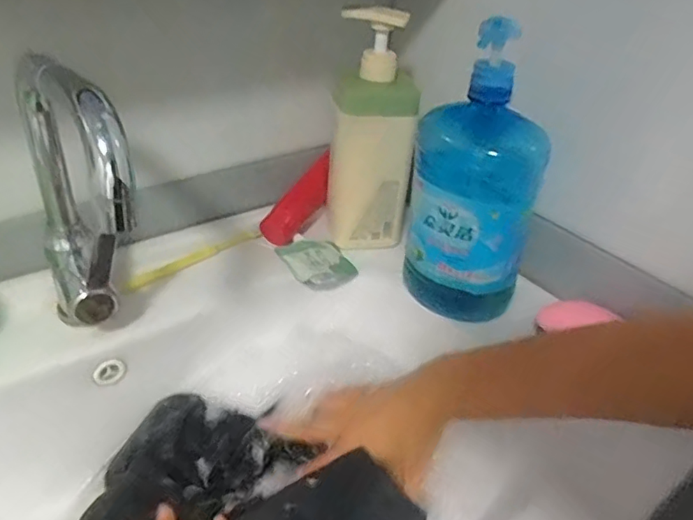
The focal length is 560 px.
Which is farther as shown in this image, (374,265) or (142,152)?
(374,265)

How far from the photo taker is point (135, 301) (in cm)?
52.9

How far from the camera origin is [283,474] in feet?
1.56

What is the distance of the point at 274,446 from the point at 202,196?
0.909 ft

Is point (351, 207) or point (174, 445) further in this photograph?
point (351, 207)

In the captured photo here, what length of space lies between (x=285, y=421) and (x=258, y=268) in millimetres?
162

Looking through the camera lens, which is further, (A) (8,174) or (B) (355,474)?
(A) (8,174)

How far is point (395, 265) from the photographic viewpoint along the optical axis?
2.035 ft

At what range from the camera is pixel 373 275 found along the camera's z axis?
1.981 feet

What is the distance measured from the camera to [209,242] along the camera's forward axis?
0.60 metres

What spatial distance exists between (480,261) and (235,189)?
289 millimetres

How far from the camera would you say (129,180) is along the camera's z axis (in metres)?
0.30

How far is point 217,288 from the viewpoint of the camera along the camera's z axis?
571mm

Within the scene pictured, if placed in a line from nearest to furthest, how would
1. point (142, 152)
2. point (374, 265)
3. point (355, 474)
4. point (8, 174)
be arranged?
point (355, 474), point (8, 174), point (142, 152), point (374, 265)

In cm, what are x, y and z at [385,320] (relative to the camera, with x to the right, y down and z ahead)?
(4.1, 6.4, 58.9)

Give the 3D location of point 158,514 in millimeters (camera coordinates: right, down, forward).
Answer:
(-153, 207, 452)

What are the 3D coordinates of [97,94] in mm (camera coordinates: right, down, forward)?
(-135, -90, 301)

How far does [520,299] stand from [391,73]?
0.27m

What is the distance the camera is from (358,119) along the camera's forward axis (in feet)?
1.77

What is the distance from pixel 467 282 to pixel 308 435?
195 millimetres

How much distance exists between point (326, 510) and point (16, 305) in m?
0.33

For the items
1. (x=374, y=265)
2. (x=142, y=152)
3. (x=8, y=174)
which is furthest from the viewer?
(x=374, y=265)

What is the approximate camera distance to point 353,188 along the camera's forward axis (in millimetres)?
591
